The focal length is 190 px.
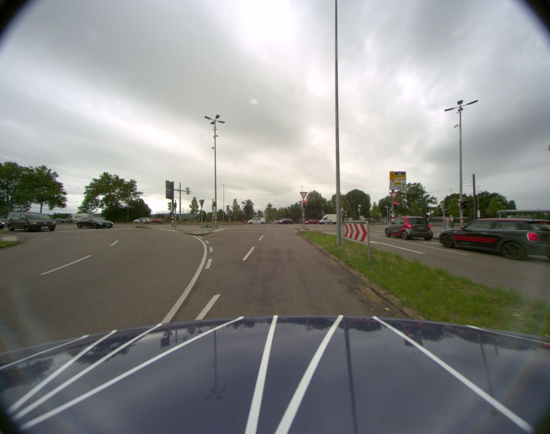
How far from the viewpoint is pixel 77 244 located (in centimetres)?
1265

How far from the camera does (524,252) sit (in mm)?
6309

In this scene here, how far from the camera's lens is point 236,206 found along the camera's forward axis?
201 ft

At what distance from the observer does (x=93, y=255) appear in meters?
9.00

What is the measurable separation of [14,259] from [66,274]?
5236 millimetres

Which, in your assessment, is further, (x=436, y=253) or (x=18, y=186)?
(x=18, y=186)

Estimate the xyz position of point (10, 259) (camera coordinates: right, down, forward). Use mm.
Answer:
(-11387, 1751, 8289)

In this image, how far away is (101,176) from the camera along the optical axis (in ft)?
180

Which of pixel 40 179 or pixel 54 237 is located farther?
pixel 40 179

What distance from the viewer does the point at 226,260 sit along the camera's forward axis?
299 inches

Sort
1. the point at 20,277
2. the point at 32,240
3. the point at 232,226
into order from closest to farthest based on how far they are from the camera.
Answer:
the point at 20,277, the point at 32,240, the point at 232,226

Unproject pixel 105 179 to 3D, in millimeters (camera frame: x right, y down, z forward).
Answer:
(-48221, -11199, 54763)

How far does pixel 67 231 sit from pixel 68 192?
5576 centimetres

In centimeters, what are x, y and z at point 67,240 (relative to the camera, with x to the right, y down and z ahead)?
(-1558, 160, 1443)

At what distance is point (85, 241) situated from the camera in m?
13.7

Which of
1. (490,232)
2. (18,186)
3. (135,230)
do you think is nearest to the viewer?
(490,232)

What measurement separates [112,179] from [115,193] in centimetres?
533

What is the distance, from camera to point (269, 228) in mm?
25543

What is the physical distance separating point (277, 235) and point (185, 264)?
10055mm

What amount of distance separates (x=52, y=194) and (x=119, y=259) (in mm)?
72454

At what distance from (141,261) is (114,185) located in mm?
67070

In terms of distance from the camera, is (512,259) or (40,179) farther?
(40,179)

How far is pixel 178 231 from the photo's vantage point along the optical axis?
69.0 feet
